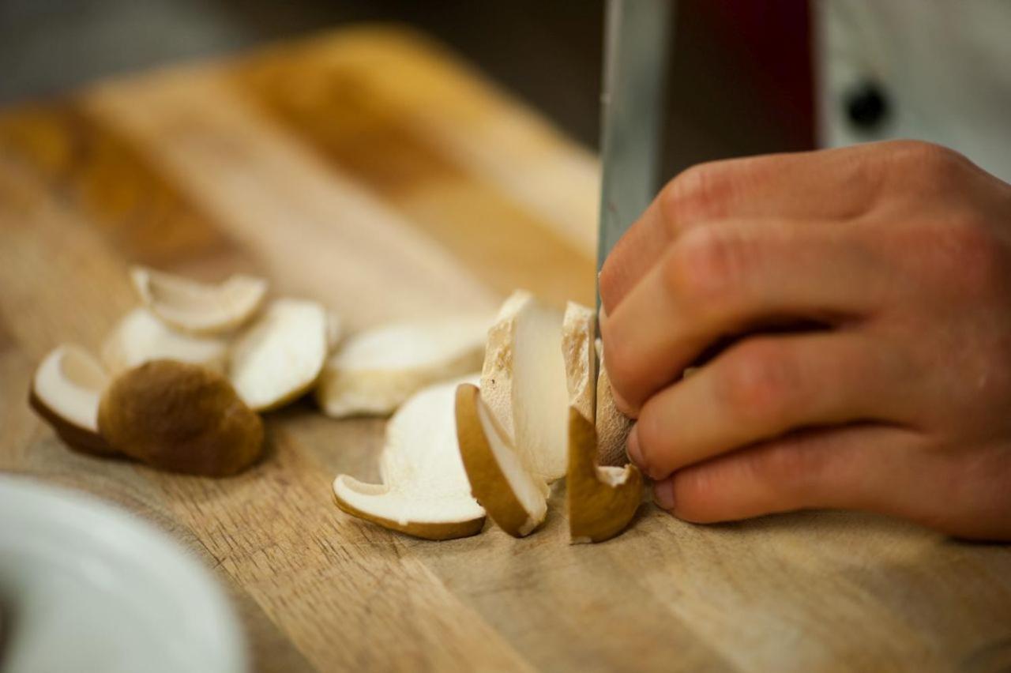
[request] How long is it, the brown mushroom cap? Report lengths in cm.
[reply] Probably 4.5 cm.
